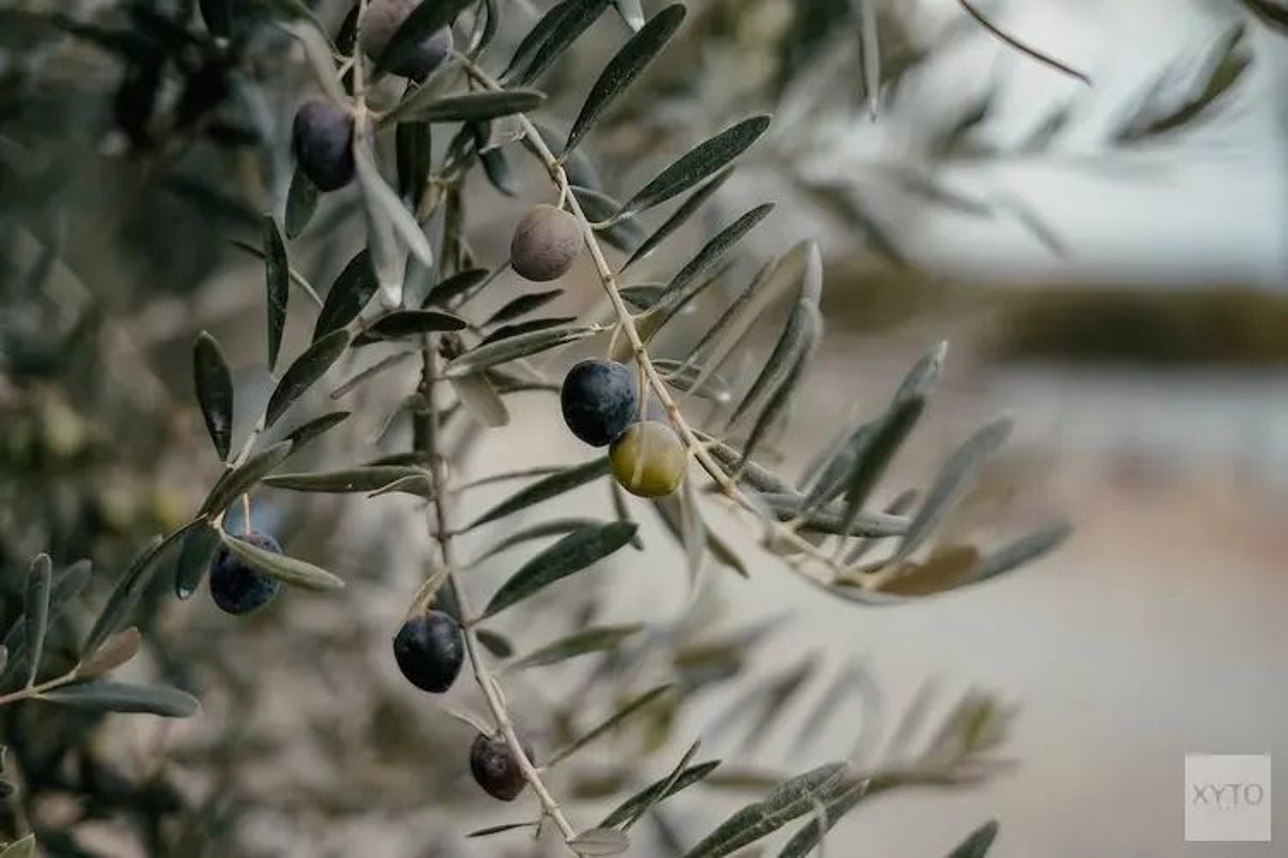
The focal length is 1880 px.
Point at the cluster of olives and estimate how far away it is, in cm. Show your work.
Location: (624, 428)
Edge pixels: (574, 366), (675, 489)
Size in pixels = √((675 - 574)² + (489 - 366)²) = 159 px
True size ≈ 3.9 cm
Distance = focal length · true size / size in pixels = 1880 · 3.9 / 159 = 46.1 cm
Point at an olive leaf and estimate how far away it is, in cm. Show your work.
Location: (344, 479)
Edge pixels: (265, 484), (426, 474)
Size in pixels = √((426 - 265)² + (484 - 474)²) = 161 px
True size ≈ 3.9 cm
Distance = focal length · true size / size in pixels = 1880 · 3.9 / 161 = 45.5 cm
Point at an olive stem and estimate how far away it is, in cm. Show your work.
Location: (641, 349)
Edge pixels: (466, 60), (816, 580)
Size in pixels = √((816 - 466)² + (580 - 60)²) = 627 px
True size ≈ 14.9 cm
Distance = focal length · true size / size in pixels = 1880 · 14.9 / 627 = 44.7 cm
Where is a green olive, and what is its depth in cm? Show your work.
Location: (650, 460)
Edge pixels: (622, 433), (679, 486)
Size in pixels = √((679 - 622)² + (486 - 433)²) = 78 px
True size ≈ 1.8 cm
Distance = focal length · true size / size in pixels = 1880 · 1.8 / 78 = 43.4 cm
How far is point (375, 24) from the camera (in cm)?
43.5
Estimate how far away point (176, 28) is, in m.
0.644
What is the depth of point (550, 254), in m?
0.455
